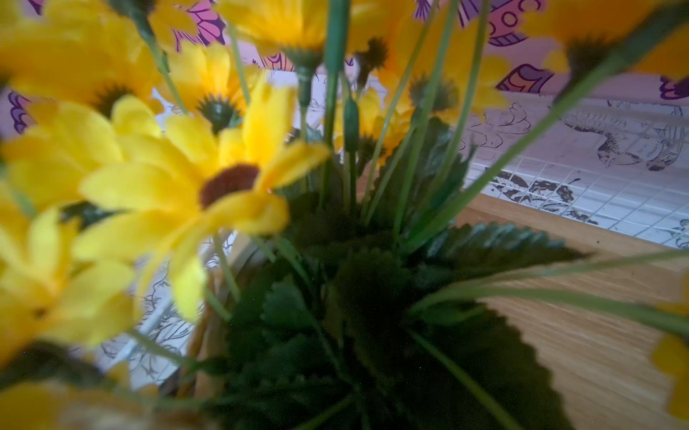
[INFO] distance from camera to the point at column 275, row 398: 44 mm
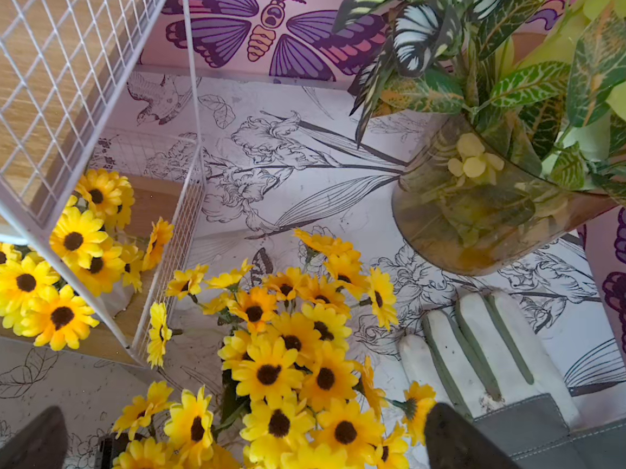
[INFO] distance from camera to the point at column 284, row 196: 437 mm
